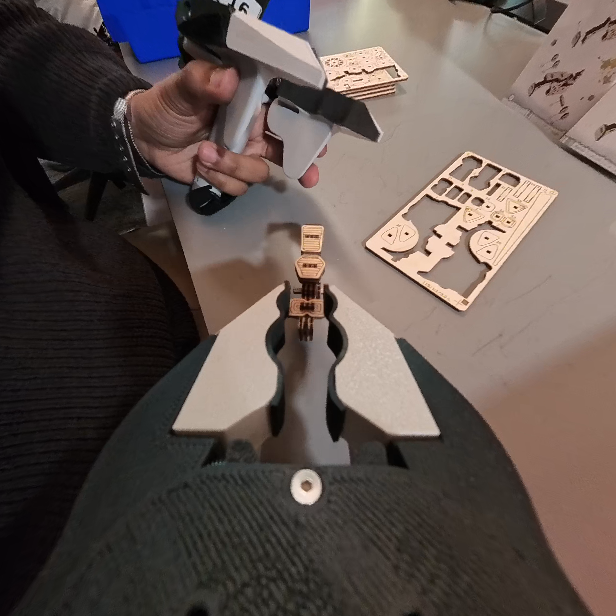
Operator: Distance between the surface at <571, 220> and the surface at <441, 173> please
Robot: Estimated: 4.6 inches.
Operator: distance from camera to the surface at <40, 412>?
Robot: It's roughly 5.2 inches from the lens.
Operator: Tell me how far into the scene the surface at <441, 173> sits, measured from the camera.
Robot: I'd say 10.0 inches.
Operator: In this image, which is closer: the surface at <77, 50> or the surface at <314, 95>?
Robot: The surface at <314, 95>, it seems.
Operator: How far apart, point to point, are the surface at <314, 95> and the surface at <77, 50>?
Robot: approx 8.2 inches
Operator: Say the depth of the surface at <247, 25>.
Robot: 4.9 inches or so.
